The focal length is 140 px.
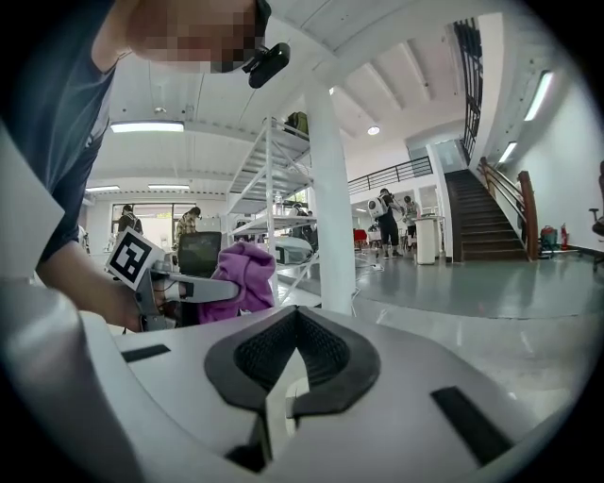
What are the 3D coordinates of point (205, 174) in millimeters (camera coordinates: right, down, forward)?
(-2713, -1794, 3399)

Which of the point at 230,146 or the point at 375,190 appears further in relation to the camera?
the point at 375,190

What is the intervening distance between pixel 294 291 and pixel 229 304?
159.4 cm

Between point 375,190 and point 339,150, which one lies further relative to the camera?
point 375,190

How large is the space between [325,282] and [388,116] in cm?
767.4

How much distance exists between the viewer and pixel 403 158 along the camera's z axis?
4998 mm

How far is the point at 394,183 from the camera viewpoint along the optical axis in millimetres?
5378

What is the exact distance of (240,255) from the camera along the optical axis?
0.227 metres

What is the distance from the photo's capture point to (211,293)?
0.595 ft

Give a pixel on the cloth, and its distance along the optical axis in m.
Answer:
[239,279], 0.213 m

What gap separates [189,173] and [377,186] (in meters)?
7.201

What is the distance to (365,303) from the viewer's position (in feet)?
3.531

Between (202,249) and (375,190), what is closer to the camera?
(202,249)

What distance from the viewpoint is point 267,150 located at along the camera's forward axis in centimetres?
107.0

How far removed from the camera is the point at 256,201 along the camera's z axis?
6.587 feet

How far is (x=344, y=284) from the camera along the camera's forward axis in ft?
3.817

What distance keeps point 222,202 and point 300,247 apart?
5.373 m

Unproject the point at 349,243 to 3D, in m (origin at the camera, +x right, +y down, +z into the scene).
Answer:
(0.419, 0.047, 1.203)
